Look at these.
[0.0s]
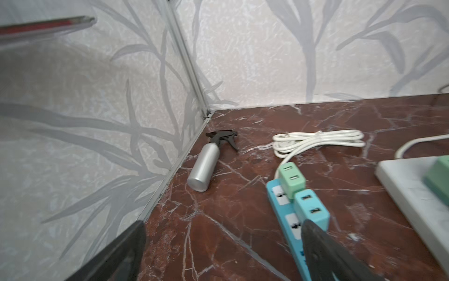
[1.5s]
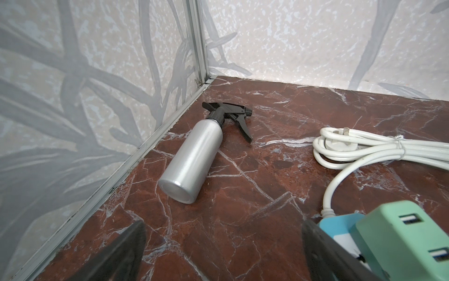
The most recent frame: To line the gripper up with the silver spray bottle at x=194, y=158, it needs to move 3.4cm to the left.
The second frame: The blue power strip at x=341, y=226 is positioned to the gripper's right.
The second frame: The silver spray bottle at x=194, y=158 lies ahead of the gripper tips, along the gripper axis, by 10.3cm.
